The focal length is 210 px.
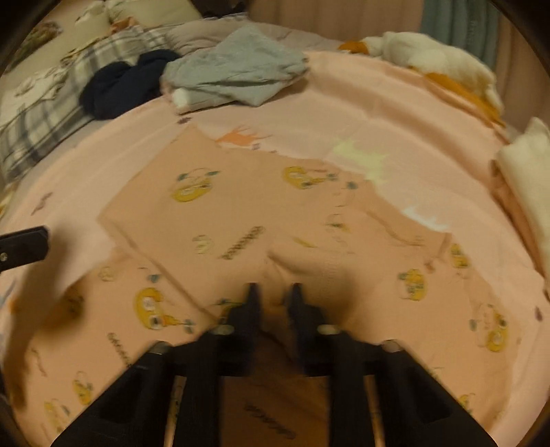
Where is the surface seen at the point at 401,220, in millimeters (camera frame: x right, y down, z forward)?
(115, -14, 166)

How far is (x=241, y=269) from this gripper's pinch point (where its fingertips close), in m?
0.027

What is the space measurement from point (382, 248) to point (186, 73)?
0.440 metres

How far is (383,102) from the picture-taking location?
277 millimetres

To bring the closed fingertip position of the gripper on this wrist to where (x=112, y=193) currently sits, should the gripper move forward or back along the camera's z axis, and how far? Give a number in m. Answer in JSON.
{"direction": "forward", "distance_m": 0.067}

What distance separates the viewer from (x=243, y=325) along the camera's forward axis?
0.081 meters

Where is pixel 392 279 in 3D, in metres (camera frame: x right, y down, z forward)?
(0.084, 0.031, 0.131)

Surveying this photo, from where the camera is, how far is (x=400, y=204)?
18.9 cm

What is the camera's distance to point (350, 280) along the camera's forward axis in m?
0.130

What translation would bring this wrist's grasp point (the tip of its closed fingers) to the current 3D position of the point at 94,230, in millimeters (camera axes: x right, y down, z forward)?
(-192, -42, 35)

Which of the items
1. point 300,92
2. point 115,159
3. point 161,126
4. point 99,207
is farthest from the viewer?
point 300,92

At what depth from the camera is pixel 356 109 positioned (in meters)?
0.312

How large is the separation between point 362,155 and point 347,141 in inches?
1.37

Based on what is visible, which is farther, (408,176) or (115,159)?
(115,159)

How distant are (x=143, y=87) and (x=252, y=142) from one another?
12.57 inches

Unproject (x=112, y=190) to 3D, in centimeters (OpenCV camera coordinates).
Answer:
(-19.8, -5.5, 19.9)

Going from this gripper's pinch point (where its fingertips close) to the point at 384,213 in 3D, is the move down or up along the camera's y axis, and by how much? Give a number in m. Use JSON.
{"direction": "up", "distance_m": 0.056}

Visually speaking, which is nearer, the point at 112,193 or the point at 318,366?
the point at 318,366

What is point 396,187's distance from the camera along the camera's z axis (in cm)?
20.2

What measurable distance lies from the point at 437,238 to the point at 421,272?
56mm

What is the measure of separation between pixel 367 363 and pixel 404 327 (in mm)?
73

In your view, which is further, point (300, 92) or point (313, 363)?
point (300, 92)

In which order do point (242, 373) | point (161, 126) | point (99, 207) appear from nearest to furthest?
point (242, 373), point (99, 207), point (161, 126)

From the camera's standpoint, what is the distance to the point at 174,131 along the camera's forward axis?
273 millimetres

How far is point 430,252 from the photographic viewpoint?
0.489 ft

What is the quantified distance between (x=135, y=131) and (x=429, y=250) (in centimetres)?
45.9

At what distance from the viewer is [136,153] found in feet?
0.793
